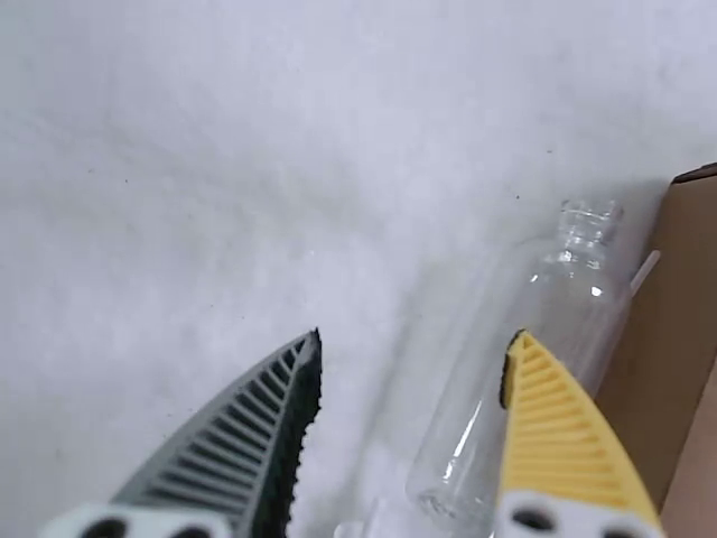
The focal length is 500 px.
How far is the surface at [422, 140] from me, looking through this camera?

17.5 centimeters

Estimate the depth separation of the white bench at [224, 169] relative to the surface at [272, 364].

6.1 centimeters

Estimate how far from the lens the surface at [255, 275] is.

17.2 centimeters

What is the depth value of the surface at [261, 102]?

17.1 centimeters

